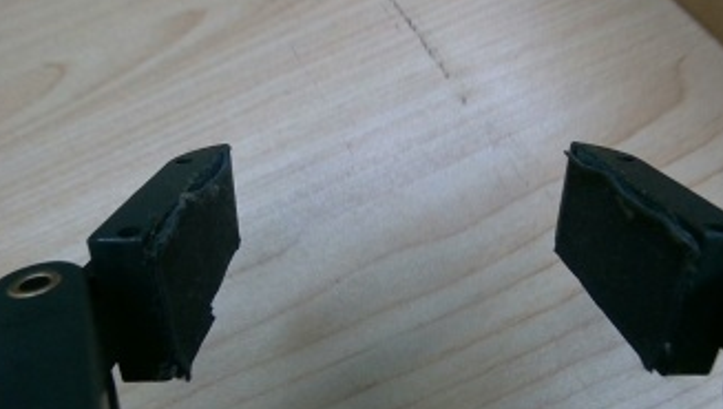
The depth at the point at (480, 337) is 0.121m.
Of the point at (407, 405) and the point at (27, 222), nearest the camera position is the point at (407, 405).
The distance from the camera to the point at (219, 69) comes out to 0.157m.
For the point at (211, 277) versus the point at (613, 80), closer to the camera is the point at (211, 277).
The estimated distance from the point at (480, 337) to the point at (613, 80) is 0.093m.
Measured from the camera, the point at (708, 40) is 0.155m away.
